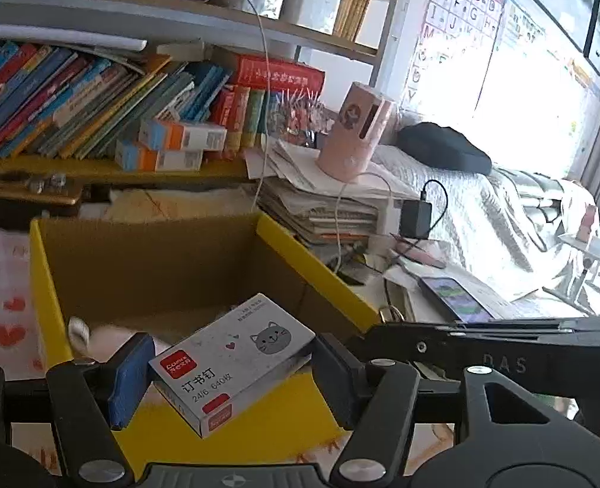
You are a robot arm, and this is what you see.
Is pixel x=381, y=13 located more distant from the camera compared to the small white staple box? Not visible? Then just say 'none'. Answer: Yes.
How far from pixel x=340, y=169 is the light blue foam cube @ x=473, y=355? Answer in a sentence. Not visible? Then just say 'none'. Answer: none
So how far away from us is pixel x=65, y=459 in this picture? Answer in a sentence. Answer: From where the picture was taken, pixel x=65, y=459 is about 58 millimeters away.
